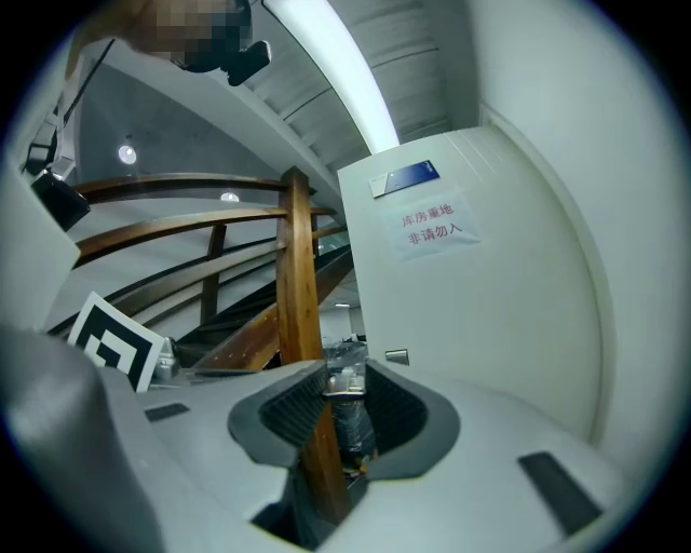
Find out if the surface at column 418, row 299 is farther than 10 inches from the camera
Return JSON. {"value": true}
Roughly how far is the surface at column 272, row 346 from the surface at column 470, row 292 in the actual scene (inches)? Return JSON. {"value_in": 31.6}
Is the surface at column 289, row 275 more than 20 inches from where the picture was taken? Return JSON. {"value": true}
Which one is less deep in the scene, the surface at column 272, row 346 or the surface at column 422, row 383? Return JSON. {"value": "surface at column 422, row 383"}
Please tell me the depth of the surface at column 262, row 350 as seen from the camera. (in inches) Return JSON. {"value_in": 24.8}
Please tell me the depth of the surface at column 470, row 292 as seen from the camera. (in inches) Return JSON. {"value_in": 16.6}
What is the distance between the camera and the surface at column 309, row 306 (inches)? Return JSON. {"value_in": 30.1}
